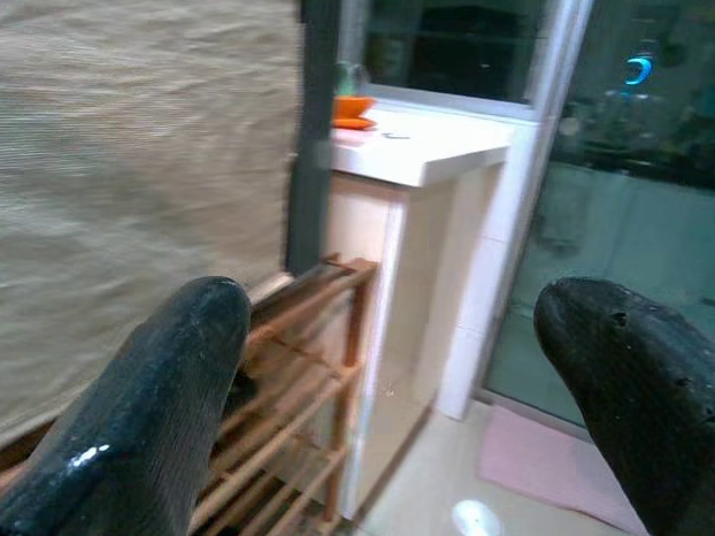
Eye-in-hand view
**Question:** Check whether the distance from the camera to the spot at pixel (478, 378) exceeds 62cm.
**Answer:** Yes.

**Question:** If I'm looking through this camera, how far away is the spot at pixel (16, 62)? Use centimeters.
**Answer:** Depth: 23.0cm.

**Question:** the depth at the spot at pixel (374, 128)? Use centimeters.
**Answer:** About 96.1cm.

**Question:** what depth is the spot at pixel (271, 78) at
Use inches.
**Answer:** It's about 15.5in away.

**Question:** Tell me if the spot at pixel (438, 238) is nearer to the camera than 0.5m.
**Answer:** No.

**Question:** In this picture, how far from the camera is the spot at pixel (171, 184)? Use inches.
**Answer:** That's 12.9in.

